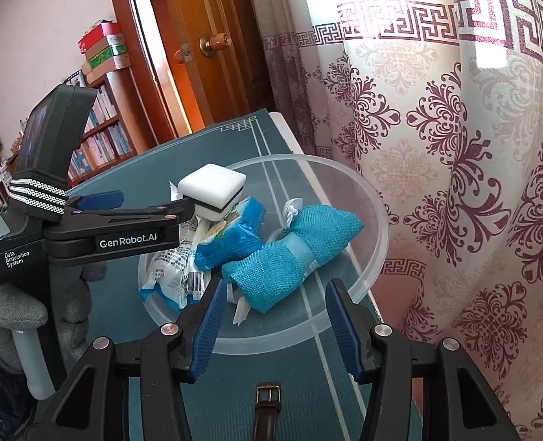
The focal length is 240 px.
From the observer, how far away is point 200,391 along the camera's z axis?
136 millimetres

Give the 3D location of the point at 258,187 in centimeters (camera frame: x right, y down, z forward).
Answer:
(-1.5, -4.0, 29.1)

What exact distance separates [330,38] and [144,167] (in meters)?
0.495

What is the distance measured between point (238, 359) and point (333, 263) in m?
0.107

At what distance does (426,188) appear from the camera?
0.922 ft

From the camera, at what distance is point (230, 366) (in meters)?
0.149

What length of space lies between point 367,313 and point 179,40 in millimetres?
710

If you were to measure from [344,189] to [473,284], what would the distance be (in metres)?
0.152

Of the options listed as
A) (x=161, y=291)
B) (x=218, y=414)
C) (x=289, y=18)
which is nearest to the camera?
(x=218, y=414)

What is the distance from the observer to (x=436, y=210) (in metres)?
0.292

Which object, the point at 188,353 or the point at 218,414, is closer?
the point at 188,353

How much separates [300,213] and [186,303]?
11.5 centimetres

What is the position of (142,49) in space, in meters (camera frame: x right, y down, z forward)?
(-0.749, -0.987, 0.993)

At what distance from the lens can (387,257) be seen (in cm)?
38.9

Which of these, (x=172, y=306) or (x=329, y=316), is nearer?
(x=329, y=316)

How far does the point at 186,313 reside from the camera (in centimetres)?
8.7

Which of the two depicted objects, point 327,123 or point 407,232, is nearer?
point 407,232

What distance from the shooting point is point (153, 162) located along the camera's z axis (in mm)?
476

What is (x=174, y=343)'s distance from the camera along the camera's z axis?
7.0 centimetres

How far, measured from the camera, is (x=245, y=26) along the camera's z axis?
707mm

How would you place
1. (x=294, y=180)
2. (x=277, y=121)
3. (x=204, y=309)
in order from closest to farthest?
(x=204, y=309), (x=294, y=180), (x=277, y=121)

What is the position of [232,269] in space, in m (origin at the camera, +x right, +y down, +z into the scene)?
(-0.026, 0.032, 0.158)

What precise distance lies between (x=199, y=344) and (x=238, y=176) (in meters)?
0.166
